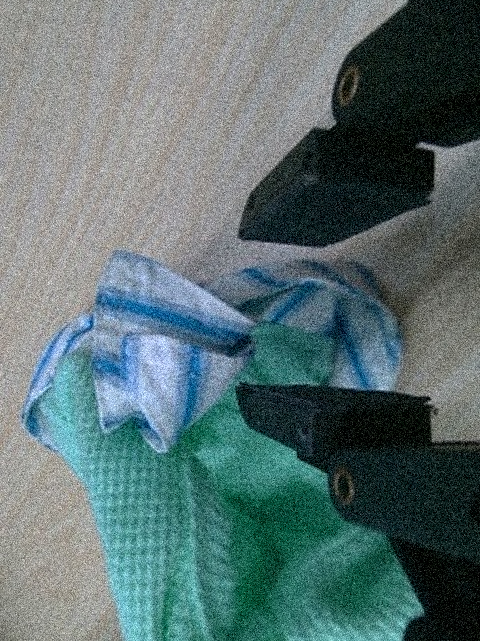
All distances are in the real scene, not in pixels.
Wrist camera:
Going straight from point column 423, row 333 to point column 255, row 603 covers 8.3 cm.
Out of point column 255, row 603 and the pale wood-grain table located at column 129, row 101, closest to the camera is point column 255, row 603.
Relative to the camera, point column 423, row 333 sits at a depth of 12.0 cm.
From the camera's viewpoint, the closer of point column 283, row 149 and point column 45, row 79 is point column 283, row 149.
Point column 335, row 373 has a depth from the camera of 12.4 cm.
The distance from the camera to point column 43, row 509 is 21.2 cm.
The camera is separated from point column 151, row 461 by 9.9 cm.
